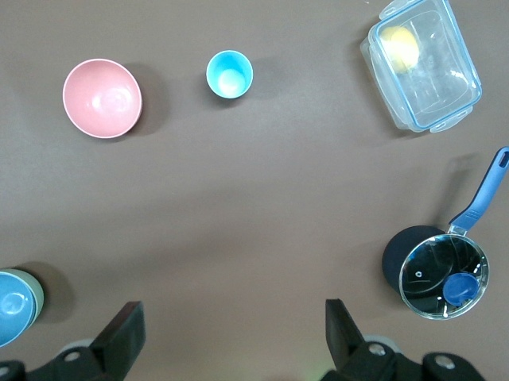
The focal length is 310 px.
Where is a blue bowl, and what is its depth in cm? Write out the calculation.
Position in the image: (228, 69)
Edge pixels: (229, 50), (229, 98)
Size in pixels = 98 − 50 = 48 px
True size ≈ 8.4 cm
Depth = focal length × true size / size in pixels = 310 × 8.4 / 48 = 54.2 cm
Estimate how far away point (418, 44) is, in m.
0.531
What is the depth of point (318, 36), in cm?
56.5
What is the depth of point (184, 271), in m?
0.635
